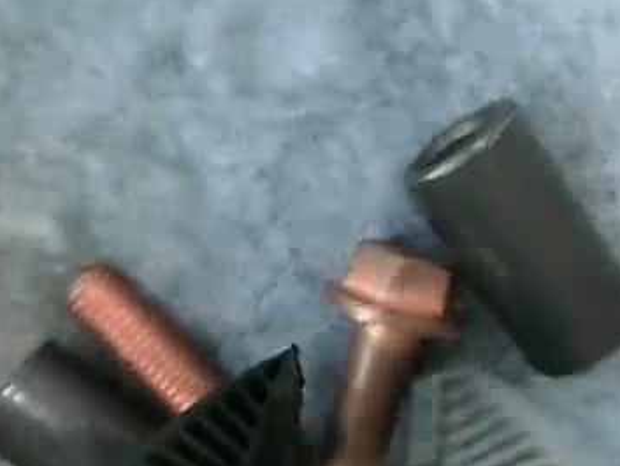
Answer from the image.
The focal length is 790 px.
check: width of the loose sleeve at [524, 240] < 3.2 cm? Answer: yep
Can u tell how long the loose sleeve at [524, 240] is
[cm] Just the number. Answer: 3.6
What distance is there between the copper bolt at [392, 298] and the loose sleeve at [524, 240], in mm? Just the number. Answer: 18
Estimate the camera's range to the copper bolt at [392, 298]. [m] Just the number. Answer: 0.103
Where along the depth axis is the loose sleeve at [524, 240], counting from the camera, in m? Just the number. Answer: 0.098
